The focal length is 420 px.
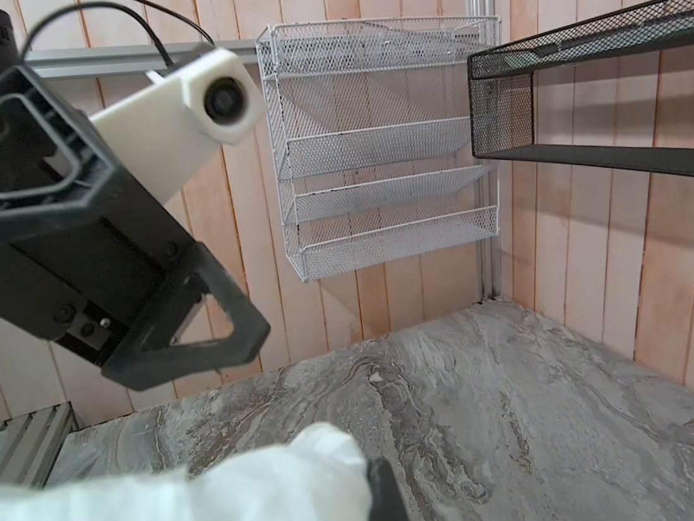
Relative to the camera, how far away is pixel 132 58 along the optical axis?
1.802 ft

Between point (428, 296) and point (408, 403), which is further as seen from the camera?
point (428, 296)

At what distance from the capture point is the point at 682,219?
0.48m

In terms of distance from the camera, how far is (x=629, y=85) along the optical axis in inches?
19.74

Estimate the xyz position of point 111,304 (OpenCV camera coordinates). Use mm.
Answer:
(-88, 15, 166)

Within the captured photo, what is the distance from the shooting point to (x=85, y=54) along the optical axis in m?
0.53

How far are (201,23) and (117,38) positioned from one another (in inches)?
4.29

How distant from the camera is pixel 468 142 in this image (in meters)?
0.63

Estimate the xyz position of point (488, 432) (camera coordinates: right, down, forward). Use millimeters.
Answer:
(157, 176, 465)

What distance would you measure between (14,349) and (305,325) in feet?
1.34

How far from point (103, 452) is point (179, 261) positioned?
46.5 cm

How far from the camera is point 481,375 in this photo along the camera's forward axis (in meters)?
0.56

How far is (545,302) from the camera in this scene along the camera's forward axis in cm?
71.0

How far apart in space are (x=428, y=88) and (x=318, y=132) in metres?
0.18

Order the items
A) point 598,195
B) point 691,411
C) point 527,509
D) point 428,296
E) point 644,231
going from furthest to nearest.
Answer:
point 428,296
point 598,195
point 644,231
point 691,411
point 527,509

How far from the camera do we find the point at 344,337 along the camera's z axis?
2.514 ft

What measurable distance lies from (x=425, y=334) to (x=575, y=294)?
0.794ft

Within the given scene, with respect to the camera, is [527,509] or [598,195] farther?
[598,195]

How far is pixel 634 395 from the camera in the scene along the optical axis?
48.1 cm

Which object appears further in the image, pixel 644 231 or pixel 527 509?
pixel 644 231

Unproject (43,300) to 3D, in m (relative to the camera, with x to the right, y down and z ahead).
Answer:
(-0.101, 0.012, 0.148)

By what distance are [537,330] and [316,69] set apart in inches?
19.16

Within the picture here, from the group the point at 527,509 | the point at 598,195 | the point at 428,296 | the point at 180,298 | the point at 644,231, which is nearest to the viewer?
the point at 180,298
